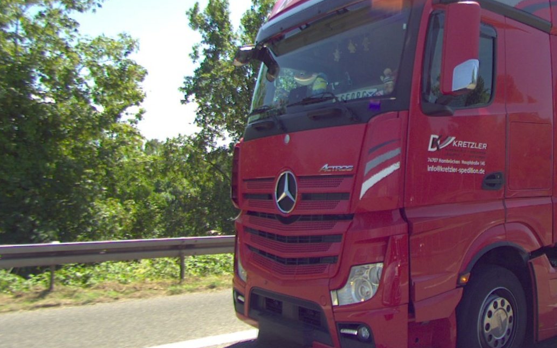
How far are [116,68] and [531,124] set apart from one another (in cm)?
1119

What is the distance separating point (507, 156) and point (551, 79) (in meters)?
1.05

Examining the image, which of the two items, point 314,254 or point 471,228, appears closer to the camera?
point 471,228

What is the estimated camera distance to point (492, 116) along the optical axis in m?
4.28

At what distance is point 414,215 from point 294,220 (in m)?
1.65

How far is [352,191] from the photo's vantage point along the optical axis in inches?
184

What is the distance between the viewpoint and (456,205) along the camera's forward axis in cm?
414

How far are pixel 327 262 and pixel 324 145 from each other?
3.46ft

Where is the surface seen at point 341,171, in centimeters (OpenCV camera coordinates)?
(58, -2, 480)

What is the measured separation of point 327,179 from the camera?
5.06m

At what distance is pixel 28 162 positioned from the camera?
1321cm

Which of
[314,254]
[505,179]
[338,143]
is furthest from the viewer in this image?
[314,254]

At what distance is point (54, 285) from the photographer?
10160mm

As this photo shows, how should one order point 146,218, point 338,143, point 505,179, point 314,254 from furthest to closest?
point 146,218 → point 314,254 → point 338,143 → point 505,179

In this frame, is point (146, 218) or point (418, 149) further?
point (146, 218)

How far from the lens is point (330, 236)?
5184mm

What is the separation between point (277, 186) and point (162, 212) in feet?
48.9

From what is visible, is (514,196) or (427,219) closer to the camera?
(427,219)

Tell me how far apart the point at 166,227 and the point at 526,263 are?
1523 centimetres

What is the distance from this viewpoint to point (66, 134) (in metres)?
14.5

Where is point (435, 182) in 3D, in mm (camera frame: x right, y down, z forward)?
(1199, 61, 3968)

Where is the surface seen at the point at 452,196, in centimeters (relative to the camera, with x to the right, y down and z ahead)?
(136, 16, 404)

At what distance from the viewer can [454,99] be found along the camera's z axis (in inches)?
161
